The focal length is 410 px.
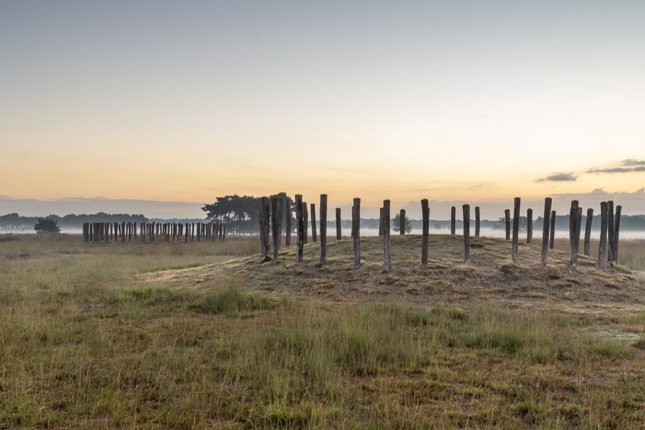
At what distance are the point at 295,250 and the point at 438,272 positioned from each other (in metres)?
7.19

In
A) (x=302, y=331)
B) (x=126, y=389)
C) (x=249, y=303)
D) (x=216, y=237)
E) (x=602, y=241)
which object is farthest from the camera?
(x=216, y=237)

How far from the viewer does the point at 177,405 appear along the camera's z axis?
475 cm

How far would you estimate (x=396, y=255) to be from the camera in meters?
16.5

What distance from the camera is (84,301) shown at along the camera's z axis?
1153 cm

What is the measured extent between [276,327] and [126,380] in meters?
2.90

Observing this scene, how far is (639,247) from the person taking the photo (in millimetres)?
31359

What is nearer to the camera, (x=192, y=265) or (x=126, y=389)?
(x=126, y=389)

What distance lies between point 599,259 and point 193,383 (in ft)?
55.3

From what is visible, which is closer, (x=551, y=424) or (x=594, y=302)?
(x=551, y=424)

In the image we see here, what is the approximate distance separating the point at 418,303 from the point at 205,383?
24.1 ft

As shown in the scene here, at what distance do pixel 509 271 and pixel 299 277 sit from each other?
7.25m

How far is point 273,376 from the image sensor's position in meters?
5.27

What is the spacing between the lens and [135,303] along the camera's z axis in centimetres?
1084

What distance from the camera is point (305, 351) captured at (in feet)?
20.5

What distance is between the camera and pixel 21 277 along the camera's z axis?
15.9m

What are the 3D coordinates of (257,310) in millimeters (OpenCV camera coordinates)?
(-1605, 2341, 10195)

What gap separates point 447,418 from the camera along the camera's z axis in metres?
4.48

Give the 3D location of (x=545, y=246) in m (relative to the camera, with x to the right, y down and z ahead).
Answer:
(8.45, 1.19, 15.67)

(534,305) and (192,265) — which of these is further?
(192,265)

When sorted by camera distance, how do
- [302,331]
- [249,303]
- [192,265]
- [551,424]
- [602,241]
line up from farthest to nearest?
[192,265] > [602,241] > [249,303] > [302,331] > [551,424]

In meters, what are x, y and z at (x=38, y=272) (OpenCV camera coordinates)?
(-11.73, 2.37, 17.12)

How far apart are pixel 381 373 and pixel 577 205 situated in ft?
47.3
